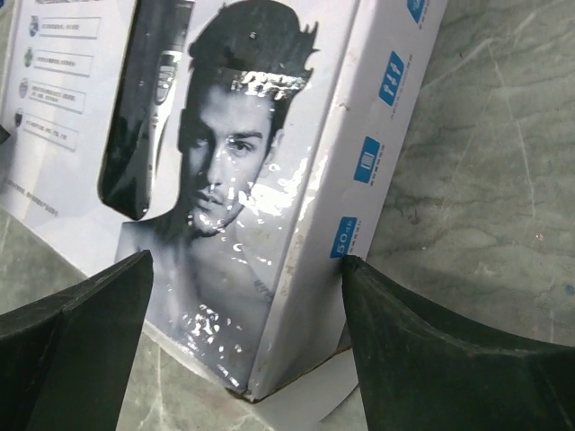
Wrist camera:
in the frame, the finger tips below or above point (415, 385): Above.
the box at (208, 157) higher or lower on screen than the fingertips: Higher.
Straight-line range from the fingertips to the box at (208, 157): 4 cm.
